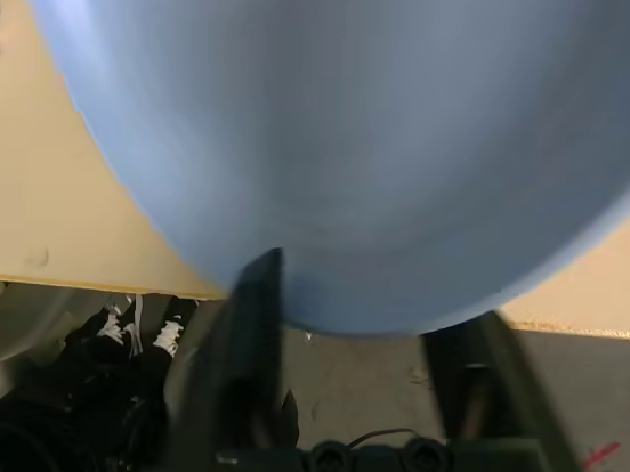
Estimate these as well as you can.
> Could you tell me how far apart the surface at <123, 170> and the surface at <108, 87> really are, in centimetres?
It's about 2.7 centimetres.
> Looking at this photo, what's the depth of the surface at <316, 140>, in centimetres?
14.0 centimetres.
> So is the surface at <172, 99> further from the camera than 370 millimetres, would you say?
No
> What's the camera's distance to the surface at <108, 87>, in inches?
The camera is 5.6 inches from the surface at <108, 87>.
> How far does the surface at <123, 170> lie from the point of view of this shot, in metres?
Somewhere near 0.143 metres.
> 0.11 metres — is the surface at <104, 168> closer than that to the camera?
No
